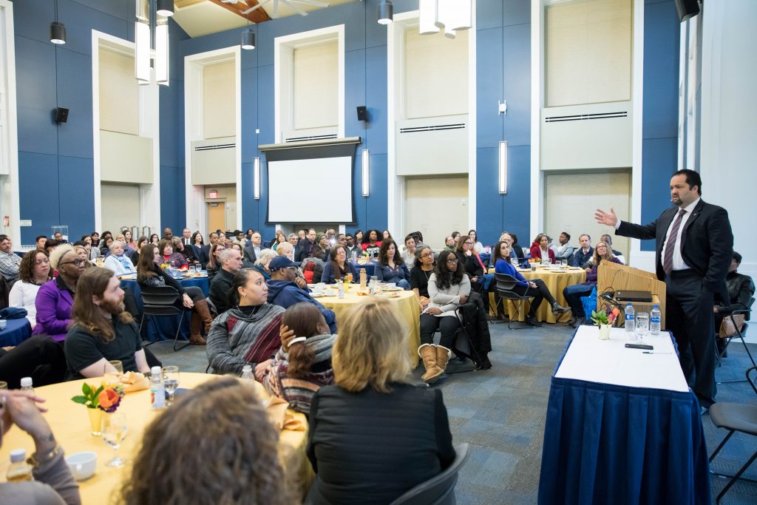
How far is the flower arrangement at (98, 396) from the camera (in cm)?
186.3
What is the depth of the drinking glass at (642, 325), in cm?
343.9
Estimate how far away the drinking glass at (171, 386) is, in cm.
218.4
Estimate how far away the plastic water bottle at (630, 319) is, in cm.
341.0
